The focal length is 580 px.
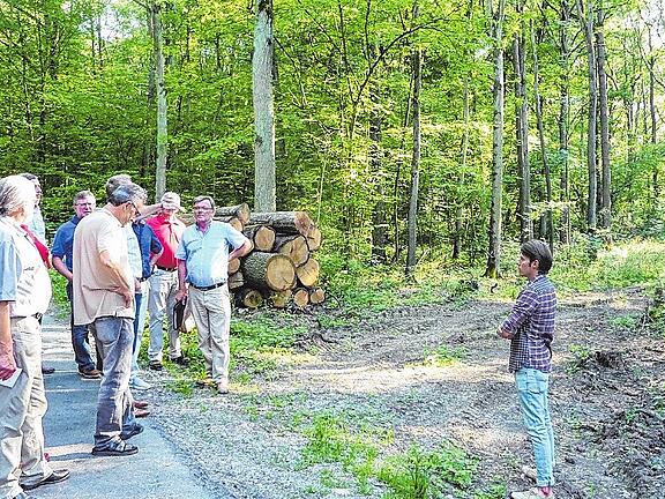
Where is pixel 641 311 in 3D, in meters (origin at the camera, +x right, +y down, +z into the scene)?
(5.74, 1.15, 10.45)

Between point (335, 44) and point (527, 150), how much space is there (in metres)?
6.98

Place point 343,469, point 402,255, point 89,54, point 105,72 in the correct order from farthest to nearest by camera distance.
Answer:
1. point 89,54
2. point 105,72
3. point 402,255
4. point 343,469

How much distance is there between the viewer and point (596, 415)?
595 cm

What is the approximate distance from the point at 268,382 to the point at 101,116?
59.9 ft

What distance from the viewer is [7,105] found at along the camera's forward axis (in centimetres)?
2343

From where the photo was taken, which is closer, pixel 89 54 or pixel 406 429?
pixel 406 429

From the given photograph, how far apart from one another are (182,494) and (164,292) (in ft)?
11.7

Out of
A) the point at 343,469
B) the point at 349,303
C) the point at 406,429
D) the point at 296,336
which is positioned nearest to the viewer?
the point at 343,469

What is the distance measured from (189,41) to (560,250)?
15.7 m

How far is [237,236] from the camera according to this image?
21.7 ft

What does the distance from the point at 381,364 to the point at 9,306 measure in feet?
17.3

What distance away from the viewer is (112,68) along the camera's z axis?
22722 mm

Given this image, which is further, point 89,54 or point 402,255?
point 89,54

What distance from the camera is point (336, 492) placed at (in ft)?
13.3

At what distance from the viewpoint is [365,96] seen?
14.2 metres

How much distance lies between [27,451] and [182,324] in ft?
11.2

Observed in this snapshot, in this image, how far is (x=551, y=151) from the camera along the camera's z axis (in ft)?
82.2

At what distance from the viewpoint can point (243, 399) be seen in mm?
6156

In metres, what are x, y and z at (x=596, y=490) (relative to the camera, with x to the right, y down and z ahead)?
(2.08, 1.89, 4.45)

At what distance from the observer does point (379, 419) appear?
5720mm

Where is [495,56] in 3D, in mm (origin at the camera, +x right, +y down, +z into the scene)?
(4242, -5017, 14819)

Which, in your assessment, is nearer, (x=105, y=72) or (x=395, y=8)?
(x=395, y=8)
